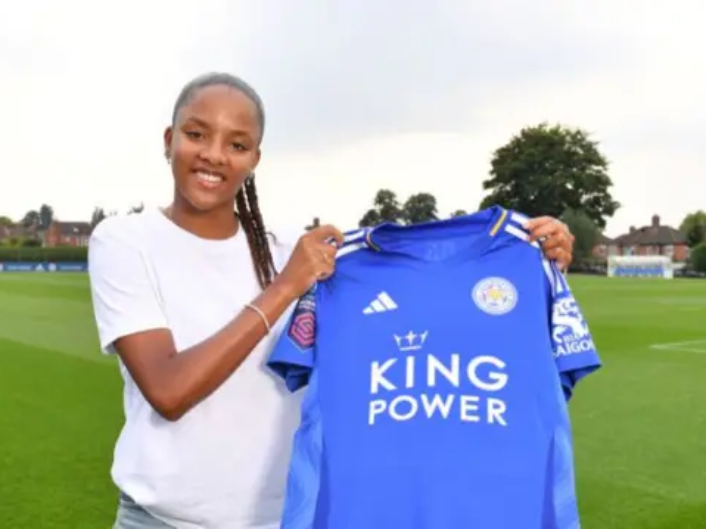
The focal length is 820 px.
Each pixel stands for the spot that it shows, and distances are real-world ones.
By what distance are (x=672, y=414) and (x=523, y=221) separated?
6.97 meters

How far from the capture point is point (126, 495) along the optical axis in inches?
88.3

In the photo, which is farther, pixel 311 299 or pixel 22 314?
pixel 22 314

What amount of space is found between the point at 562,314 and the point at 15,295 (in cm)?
2976

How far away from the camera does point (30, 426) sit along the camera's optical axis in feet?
26.6

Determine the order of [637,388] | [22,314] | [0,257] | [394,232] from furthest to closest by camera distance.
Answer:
1. [0,257]
2. [22,314]
3. [637,388]
4. [394,232]

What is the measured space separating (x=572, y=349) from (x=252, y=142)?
1119 mm

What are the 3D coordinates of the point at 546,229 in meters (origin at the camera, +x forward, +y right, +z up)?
(2.56, 0.60, 0.11)

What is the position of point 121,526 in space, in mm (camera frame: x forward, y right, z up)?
(2271, -645, -731)

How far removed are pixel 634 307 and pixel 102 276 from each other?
2398 cm

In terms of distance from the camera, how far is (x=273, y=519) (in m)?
2.29

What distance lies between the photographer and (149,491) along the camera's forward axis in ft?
7.04

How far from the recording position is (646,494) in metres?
5.94

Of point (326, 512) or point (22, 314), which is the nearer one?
point (326, 512)

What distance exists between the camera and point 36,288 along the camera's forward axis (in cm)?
3521

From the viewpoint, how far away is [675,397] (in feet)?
32.1

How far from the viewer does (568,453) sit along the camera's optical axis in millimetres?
2331

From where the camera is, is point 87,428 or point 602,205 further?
point 602,205

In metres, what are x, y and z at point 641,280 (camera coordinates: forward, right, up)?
(46.54, 16.30, -0.91)

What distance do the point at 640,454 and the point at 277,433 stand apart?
5.59 m

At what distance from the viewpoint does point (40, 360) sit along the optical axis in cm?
1272

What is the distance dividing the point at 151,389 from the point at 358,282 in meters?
0.82

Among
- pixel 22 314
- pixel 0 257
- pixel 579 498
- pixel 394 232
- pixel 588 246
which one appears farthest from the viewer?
pixel 0 257
